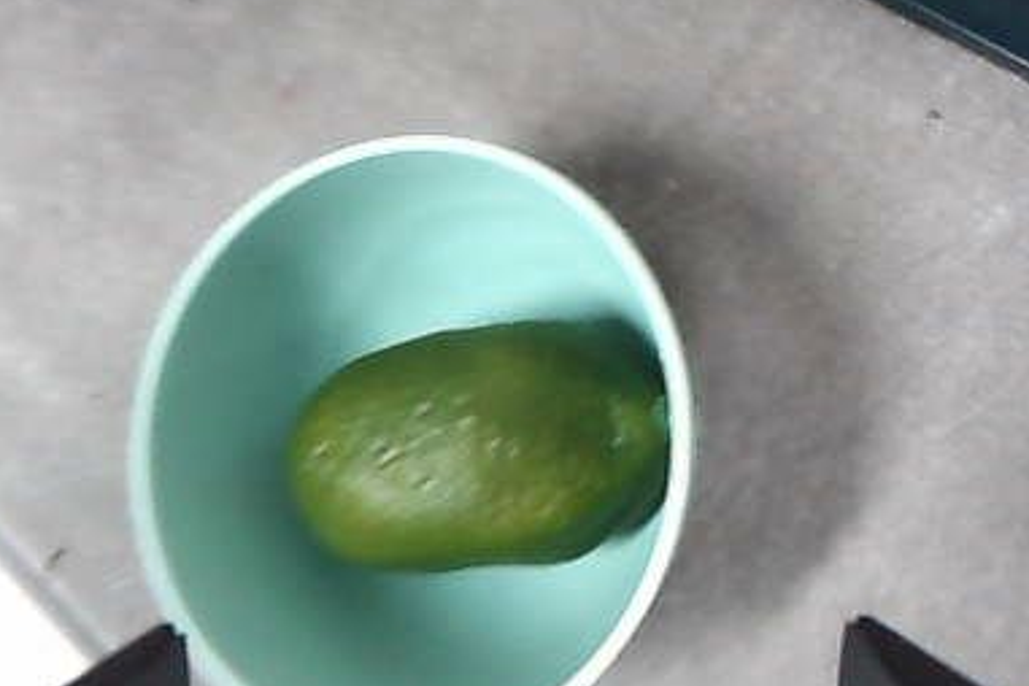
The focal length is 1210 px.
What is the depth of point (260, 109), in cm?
32.4
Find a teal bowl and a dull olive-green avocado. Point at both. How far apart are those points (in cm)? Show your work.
Teal bowl: at (392, 239), depth ≈ 27.2 cm
Dull olive-green avocado: at (506, 441), depth ≈ 23.0 cm
Difference in the image plane ≈ 5.0 cm
Depth difference = 27.2 - 23.0 = 4.2 cm
Total distance = √(difference in the image plane² + depth difference²) = √(5.0² + 4.2²) = 6.5 cm
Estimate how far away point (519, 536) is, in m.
0.23
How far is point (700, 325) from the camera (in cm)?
27.2
